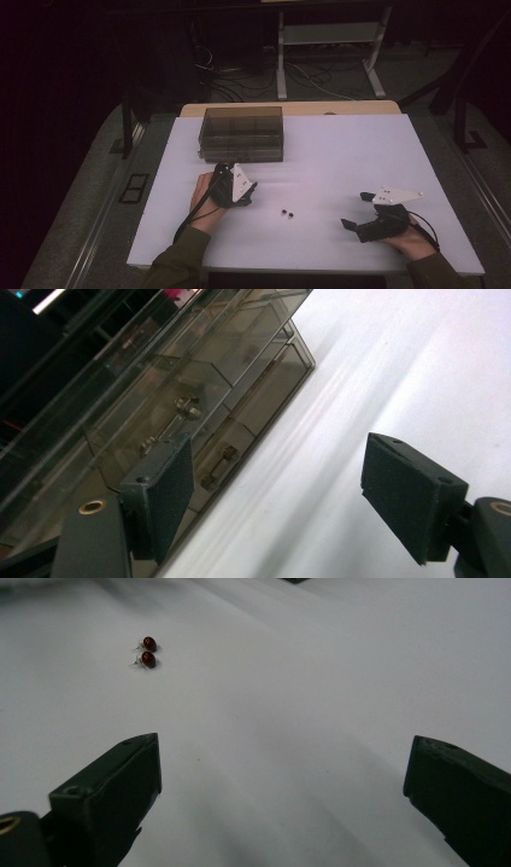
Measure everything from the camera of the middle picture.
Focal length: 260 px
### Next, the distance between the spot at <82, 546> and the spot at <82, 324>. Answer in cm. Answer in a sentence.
The vector from the spot at <82, 546> to the spot at <82, 324> has a length of 110.7 cm.

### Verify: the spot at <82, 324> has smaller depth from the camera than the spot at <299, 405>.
no

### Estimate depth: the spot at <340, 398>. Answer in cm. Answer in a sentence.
Measured from the camera, the spot at <340, 398> is 19.2 cm away.

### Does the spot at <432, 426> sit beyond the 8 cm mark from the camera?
yes

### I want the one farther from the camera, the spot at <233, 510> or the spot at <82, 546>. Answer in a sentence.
Of the spot at <233, 510> and the spot at <82, 546>, the more distant from the viewpoint is the spot at <233, 510>.

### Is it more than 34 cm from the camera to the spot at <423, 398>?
no

